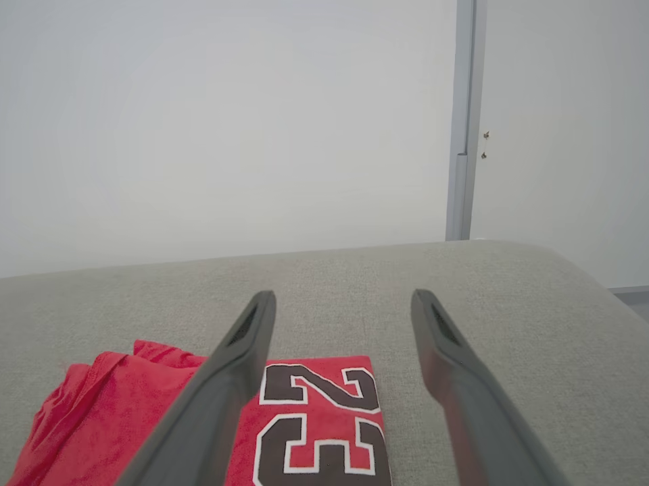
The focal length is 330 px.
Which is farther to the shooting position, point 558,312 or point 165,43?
point 165,43

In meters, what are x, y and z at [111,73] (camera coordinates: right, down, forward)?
(-0.364, -0.291, 0.570)

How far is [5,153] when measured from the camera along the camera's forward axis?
639 millimetres

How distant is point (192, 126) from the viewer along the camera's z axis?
0.604 meters

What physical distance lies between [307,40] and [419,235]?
0.404 m

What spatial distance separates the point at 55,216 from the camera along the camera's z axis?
2.272ft

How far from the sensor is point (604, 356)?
0.858 feet

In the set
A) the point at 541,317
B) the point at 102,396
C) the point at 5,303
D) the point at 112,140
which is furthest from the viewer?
the point at 112,140

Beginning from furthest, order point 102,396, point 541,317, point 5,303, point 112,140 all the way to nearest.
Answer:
point 112,140, point 5,303, point 541,317, point 102,396

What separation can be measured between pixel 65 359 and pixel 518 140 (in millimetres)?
751

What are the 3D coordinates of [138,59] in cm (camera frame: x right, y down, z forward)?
(-31.2, -30.9, 55.9)

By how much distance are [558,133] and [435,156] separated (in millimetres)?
247

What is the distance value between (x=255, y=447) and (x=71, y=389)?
129mm

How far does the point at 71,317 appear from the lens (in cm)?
39.2

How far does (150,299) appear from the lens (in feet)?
1.338

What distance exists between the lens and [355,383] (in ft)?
0.752

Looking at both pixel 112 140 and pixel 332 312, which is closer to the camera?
pixel 332 312

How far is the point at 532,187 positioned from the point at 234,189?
0.592 meters

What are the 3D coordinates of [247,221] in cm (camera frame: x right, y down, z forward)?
(-15.5, -4.2, 67.5)

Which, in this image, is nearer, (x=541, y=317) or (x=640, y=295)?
(x=541, y=317)

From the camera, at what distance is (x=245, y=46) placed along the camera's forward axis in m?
0.546

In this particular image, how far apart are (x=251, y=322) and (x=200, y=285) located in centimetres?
35.9

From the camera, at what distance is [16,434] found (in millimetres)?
256
